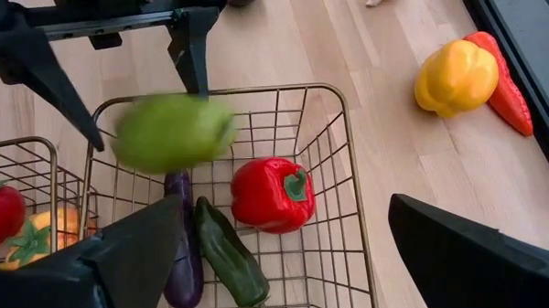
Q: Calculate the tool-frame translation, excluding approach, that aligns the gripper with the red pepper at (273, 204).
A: The alignment correction needed for the red pepper at (273, 204) in the tool frame is 0.5 cm to the right and 7.2 cm down.
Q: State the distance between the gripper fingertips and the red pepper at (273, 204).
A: 16.4 cm.
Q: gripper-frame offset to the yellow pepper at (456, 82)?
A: The TCP reaches the yellow pepper at (456, 82) after a tool-frame translation of 20.6 cm to the right, 2.9 cm up and 23.4 cm forward.
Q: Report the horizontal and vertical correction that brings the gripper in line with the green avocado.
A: 6.2 cm to the left and 0.9 cm up, then it's aligned.
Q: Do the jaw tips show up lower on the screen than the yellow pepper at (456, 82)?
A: Yes.
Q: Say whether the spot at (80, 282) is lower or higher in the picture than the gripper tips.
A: The spot at (80, 282) is lower in the picture.
